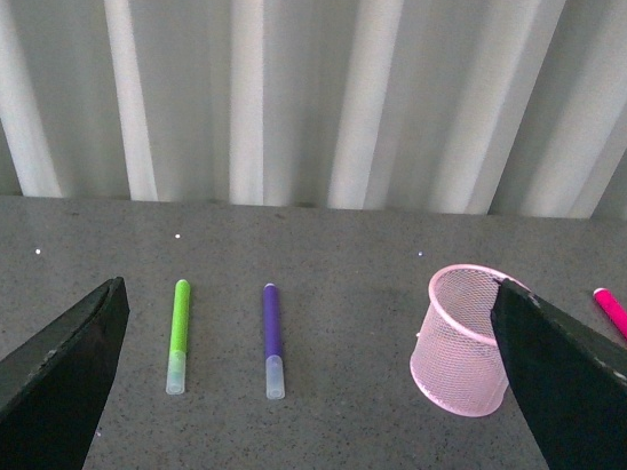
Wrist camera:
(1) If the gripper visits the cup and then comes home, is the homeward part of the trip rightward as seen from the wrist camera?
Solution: No
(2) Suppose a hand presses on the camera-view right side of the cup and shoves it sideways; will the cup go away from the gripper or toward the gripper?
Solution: Toward the gripper
